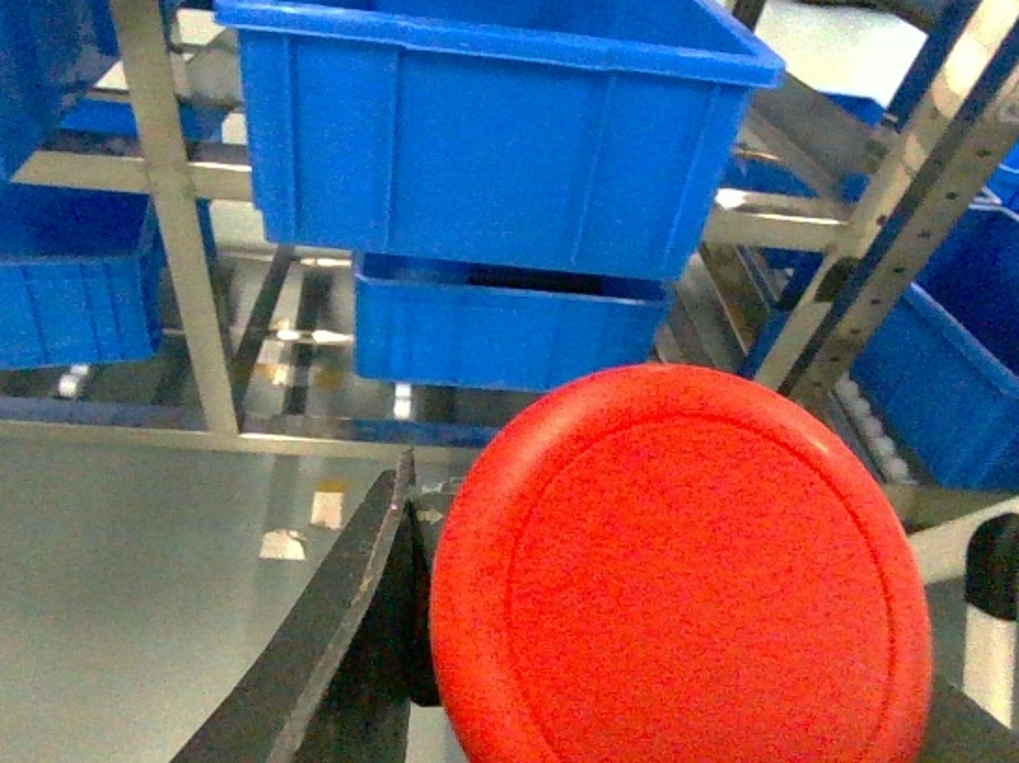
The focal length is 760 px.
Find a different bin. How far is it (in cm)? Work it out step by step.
Pixel: (469, 92)
Edge pixels: (243, 67), (741, 119)
Span in the image = √((741 - 243)² + (119 - 67)²) = 501 px
Physical span ≈ 32.3 cm
Depth = focal length · physical span / span in the image = 760 · 32.3 / 501 = 49.0 cm
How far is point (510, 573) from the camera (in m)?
0.063
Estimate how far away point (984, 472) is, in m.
0.881
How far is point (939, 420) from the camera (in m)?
0.904
